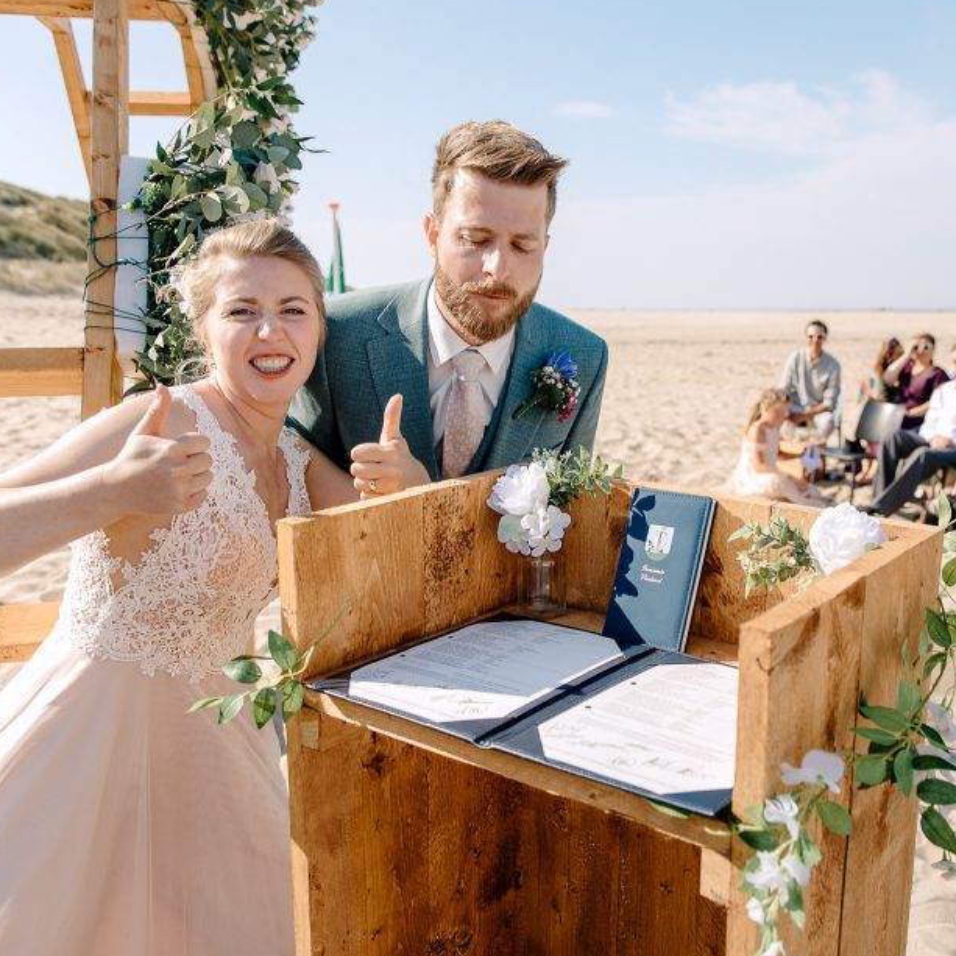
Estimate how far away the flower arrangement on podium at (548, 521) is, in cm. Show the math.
Edges: (586, 449), (518, 608)
Actual span ≈ 33.9 cm
Span in the image = √((586 − 518)² + (608 − 449)²) = 173 px
Focal length ≈ 1000 px
Depth = focal length × actual span ÷ span in the image = 1000 × 33.9 ÷ 173 = 196.0 cm
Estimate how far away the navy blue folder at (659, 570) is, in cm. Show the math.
Edges: (678, 492), (643, 649)
Actual span ≈ 29.9 cm
Span in the image = √((678 − 643)² + (649 − 492)²) = 161 px
Depth = focal length × actual span ÷ span in the image = 1000 × 29.9 ÷ 161 = 185.7 cm
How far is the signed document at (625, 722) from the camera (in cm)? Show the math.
Edges: (538, 734), (736, 727)
Actual span ≈ 28.9 cm
Span in the image = √((736 − 538)² + (734 − 727)²) = 198 px
Depth = focal length × actual span ÷ span in the image = 1000 × 28.9 ÷ 198 = 146.0 cm
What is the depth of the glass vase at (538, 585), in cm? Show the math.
Edges: (546, 552), (546, 618)
Actual span ≈ 13.7 cm
Span in the image = 618 − 552 = 66 px
Depth = focal length × actual span ÷ span in the image = 1000 × 13.7 ÷ 66 = 207.6 cm
